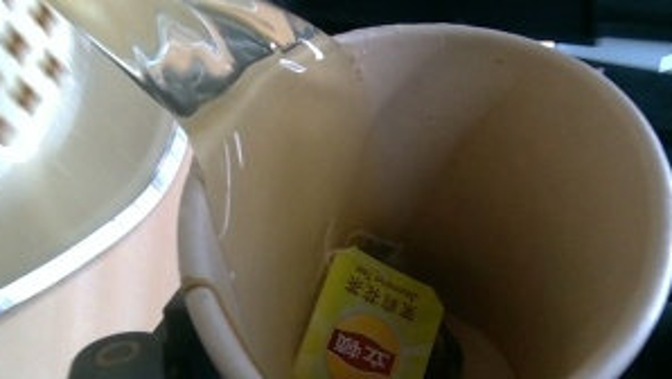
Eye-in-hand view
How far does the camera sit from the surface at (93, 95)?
5.5 inches
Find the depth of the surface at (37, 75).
5.1 inches
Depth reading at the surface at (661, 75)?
71.6 inches
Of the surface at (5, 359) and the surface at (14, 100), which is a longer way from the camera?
The surface at (5, 359)
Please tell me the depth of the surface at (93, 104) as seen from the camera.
5.5 inches
